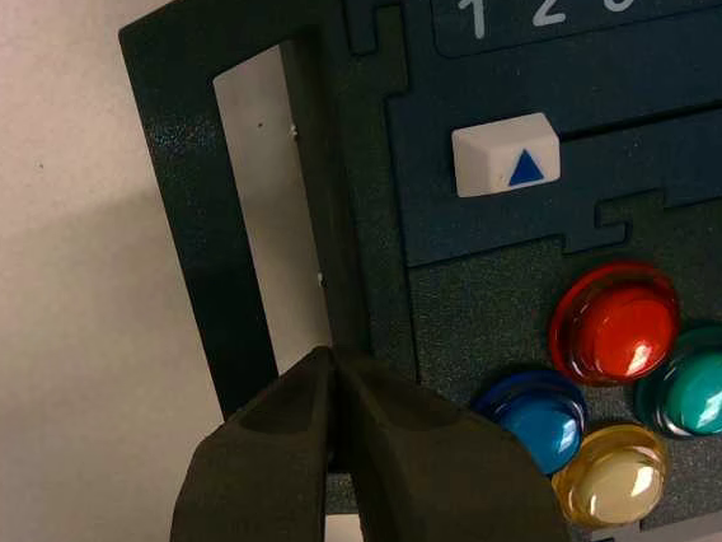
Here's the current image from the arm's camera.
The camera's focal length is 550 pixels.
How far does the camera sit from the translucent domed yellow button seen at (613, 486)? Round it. Around 0.14m.
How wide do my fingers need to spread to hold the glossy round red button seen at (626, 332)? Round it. Around 0.03m.
